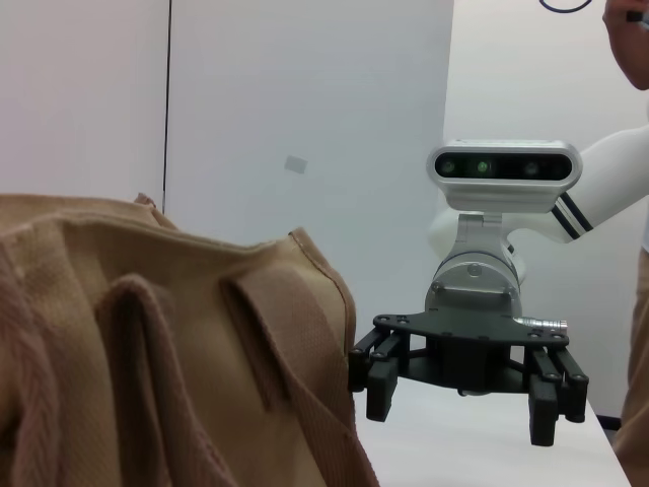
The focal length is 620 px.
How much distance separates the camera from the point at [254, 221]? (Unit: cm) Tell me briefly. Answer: The point at [254, 221] lies at roughly 104.0 cm from the camera.
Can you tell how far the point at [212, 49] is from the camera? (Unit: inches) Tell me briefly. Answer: The depth of the point at [212, 49] is 38.9 in.
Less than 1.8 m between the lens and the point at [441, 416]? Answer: Yes
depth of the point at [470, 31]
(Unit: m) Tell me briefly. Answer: From where the picture was taken, the point at [470, 31] is about 1.819 m away.
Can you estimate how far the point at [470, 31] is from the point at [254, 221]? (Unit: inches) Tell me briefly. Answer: The distance from the point at [254, 221] to the point at [470, 31] is 44.1 in.
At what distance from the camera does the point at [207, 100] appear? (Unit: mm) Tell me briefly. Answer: Seen from the camera, the point at [207, 100] lies at a depth of 1010 mm.
